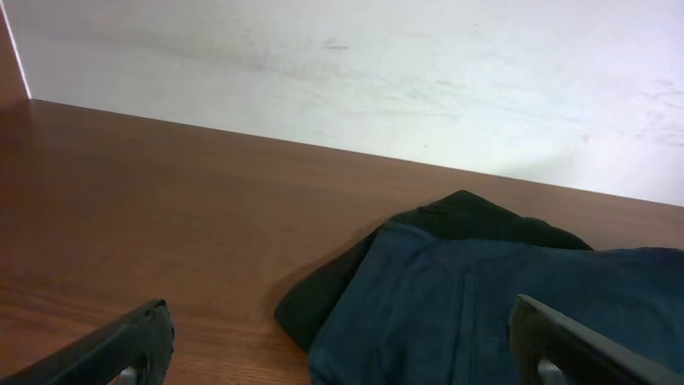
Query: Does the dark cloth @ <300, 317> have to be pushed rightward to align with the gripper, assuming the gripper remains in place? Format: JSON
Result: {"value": true}
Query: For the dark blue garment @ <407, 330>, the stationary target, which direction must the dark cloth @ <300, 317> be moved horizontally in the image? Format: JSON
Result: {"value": "right"}
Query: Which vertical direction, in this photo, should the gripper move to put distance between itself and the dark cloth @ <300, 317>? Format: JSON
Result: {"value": "up"}
